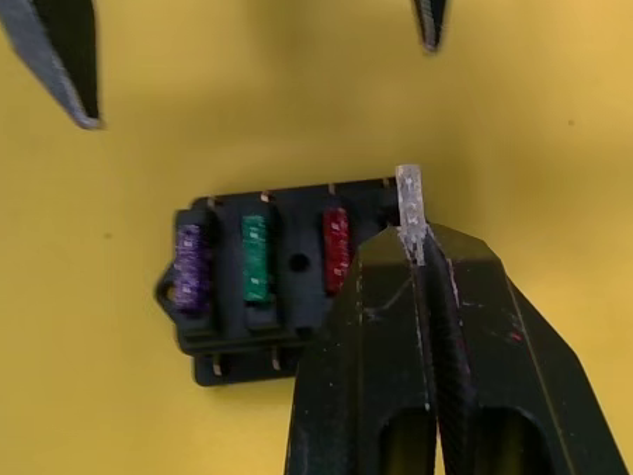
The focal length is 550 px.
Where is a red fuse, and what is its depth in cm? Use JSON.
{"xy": [336, 229], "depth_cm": 14.1}
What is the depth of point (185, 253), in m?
0.14
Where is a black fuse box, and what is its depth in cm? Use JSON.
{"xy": [243, 332], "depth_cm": 13.6}
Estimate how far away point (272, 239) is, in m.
0.14
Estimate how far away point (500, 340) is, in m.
0.07
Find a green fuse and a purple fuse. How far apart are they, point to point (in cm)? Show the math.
Green fuse: pixel (256, 276), depth ≈ 13.6 cm
Purple fuse: pixel (192, 262), depth ≈ 13.6 cm
Difference across the image ≈ 1.6 cm
Depth difference = 13.6 − 13.6 = 0.0 cm
Distance = √(difference across the image² + depth difference²) = √(1.6² + 0.0²) = 1.6 cm
